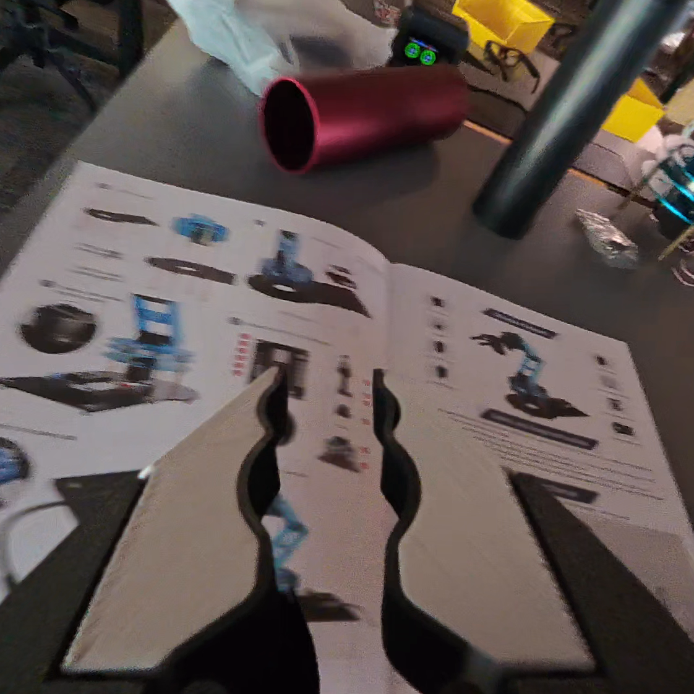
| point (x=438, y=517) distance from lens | 8.2 cm |
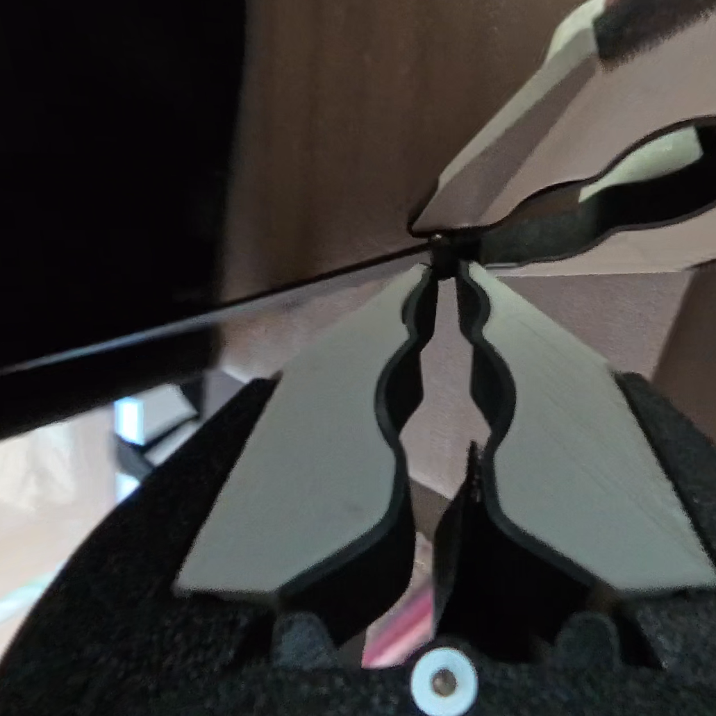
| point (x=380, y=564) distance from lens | 7.3 cm |
